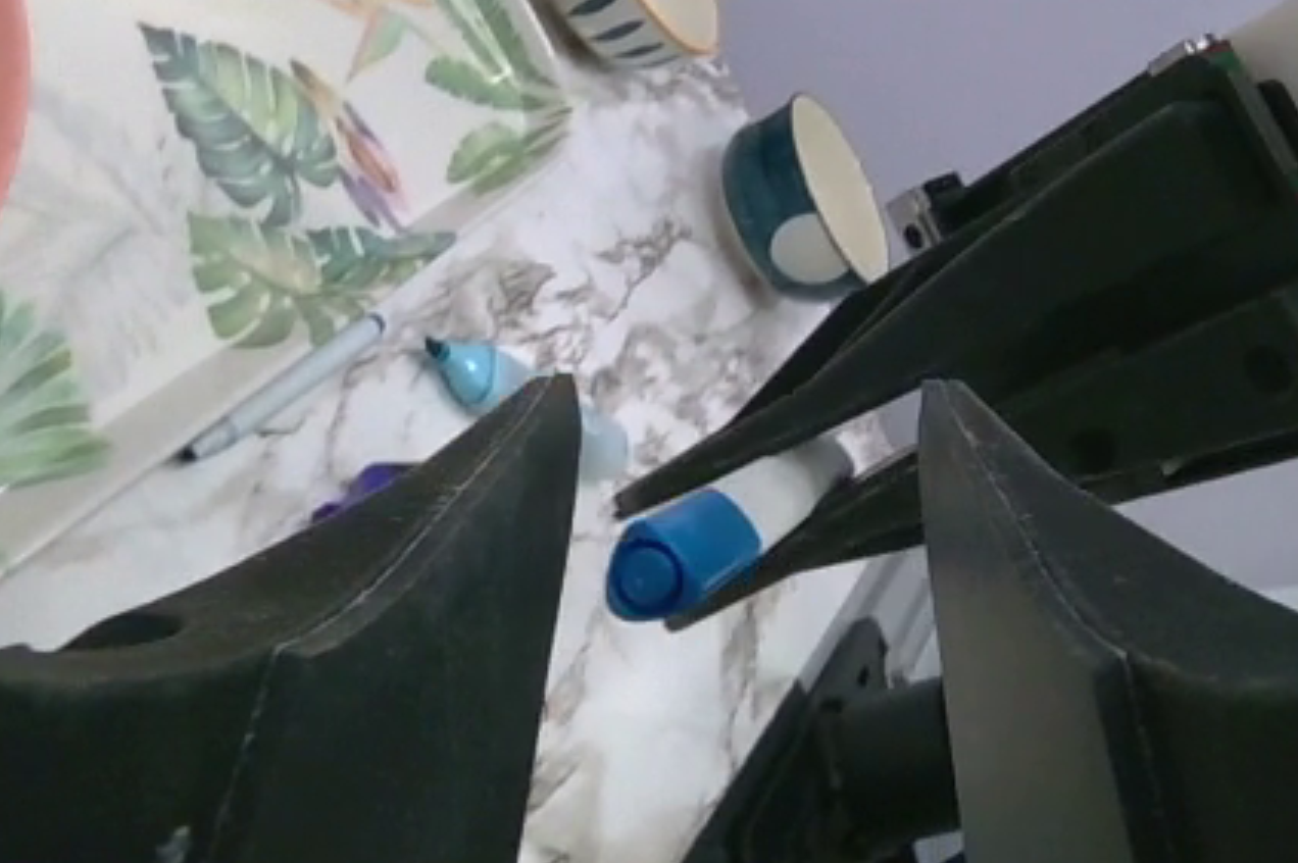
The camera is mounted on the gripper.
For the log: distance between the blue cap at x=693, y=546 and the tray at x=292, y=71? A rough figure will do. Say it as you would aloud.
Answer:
twenty-seven centimetres
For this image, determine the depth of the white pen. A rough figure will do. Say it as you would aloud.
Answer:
thirty-five centimetres
